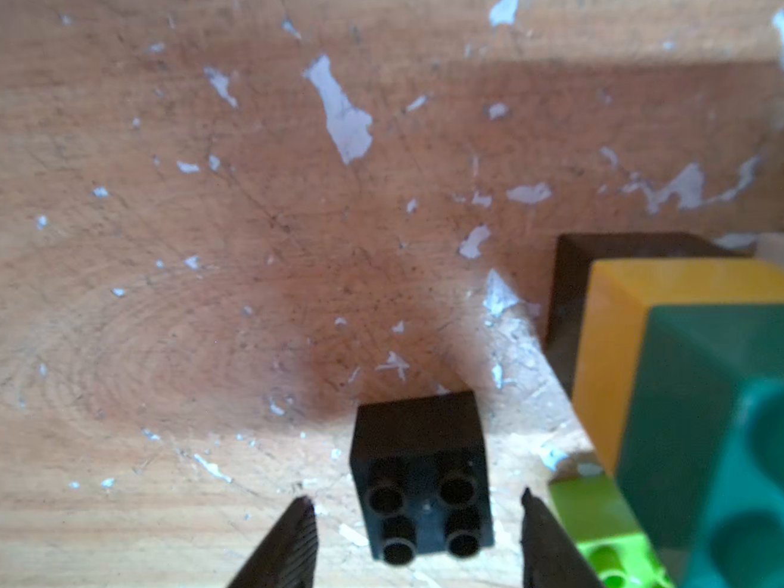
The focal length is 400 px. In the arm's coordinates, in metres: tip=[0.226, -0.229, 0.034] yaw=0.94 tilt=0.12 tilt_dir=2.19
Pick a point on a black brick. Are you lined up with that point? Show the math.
Black brick: pixel (422, 475)
Spot straight below the gripper: (412, 515)
Offset right in the image: about 0.002 m
Offset up in the image: about 0.010 m
Image right, in the arm's axes = (cos(yaw), sin(yaw)) = (cos(0.94), sin(0.94)) = (0.590, 0.808)
Image up, in the arm's axes = (-sin(yaw), cos(yaw)) = (-0.808, 0.590)
Move = offset right * image right + offset up * image up = 0.002 * (0.590, 0.808) + 0.010 * (-0.808, 0.590) = (-0.007, 0.008) m
New position = tip + move = (0.226, -0.229) + (-0.007, 0.008) = (0.219, -0.221) m
Length of the move = sqrt((-0.007)^2 + 0.008^2) = 0.011 m
Lined up (within 0.02 m)? 0.011 < 0.02, so yes
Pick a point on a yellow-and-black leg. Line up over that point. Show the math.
Yellow-and-black leg: pixel (632, 326)
Spot straight below the gripper: (412, 515)
Offset right in the image: about 0.034 m
Offset up in the image: about 0.053 m
Image right, in the arm's axes = (cos(yaw), sin(yaw)) = (cos(0.94), sin(0.94)) = (0.590, 0.808)
Image up, in the arm's axes = (-sin(yaw), cos(yaw)) = (-0.808, 0.590)
Move = offset right * image right + offset up * image up = 0.034 * (0.590, 0.808) + 0.053 * (-0.808, 0.590) = (-0.023, 0.059) m
New position = tip + move = (0.226, -0.229) + (-0.023, 0.059) = (0.203, -0.170) m
Length of the move = sqrt((-0.023)^2 + 0.059^2) = 0.063 m
Already lined up (within 0.02 m)? 0.063 >= 0.02, so no
